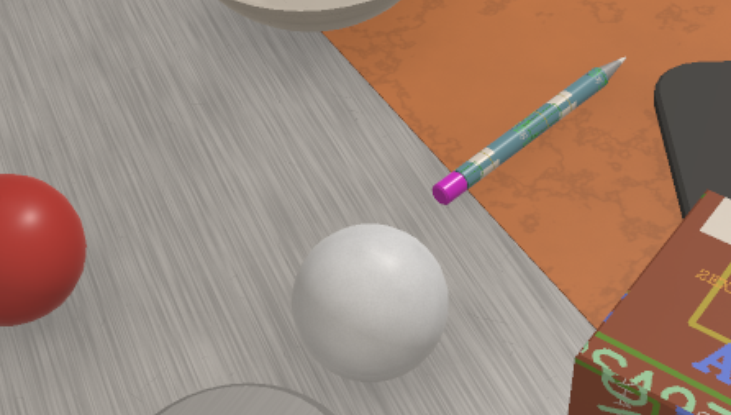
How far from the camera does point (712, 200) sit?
32.3 centimetres

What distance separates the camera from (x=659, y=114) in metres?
0.60

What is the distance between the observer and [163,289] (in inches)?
21.27

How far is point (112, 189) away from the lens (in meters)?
0.59

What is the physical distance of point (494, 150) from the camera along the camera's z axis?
0.58m

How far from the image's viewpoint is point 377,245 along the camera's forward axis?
0.47 m

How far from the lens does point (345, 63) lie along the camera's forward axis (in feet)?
2.13

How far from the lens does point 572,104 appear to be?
1.985 feet
